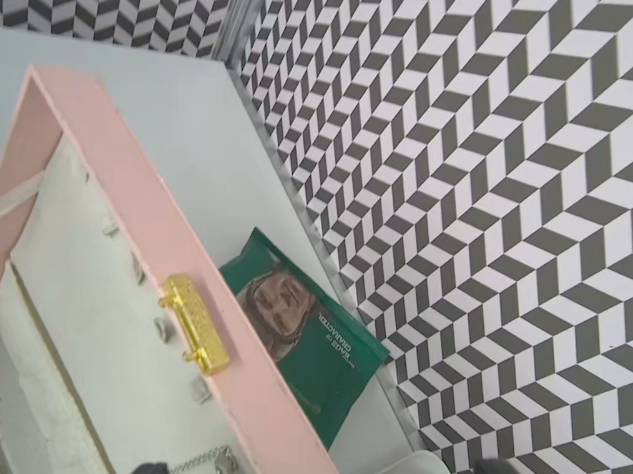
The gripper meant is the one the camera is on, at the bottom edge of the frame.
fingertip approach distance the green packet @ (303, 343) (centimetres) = 28.7
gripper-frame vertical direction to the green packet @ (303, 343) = down
